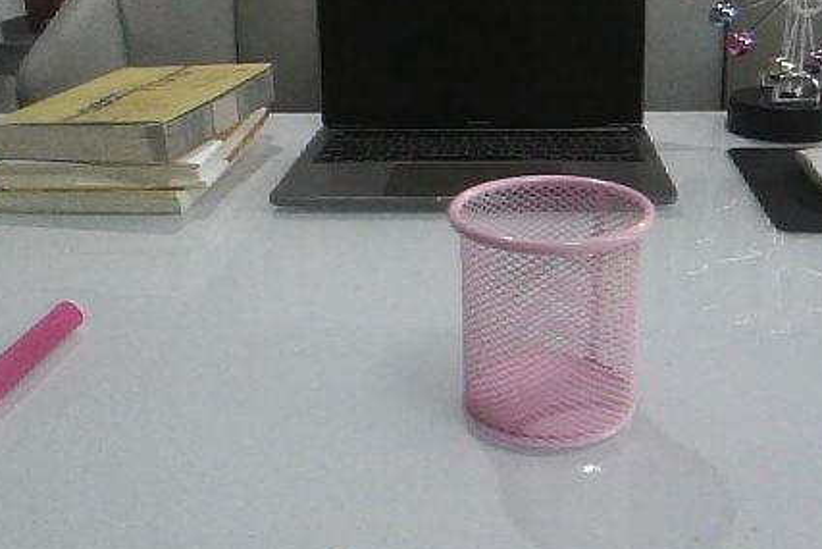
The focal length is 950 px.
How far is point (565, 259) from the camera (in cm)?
37.9
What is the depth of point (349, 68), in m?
0.874
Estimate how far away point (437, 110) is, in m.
0.884
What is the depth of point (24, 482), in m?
0.393
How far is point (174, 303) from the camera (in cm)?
55.3
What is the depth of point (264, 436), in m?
0.423
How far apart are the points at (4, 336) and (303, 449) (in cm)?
21.9
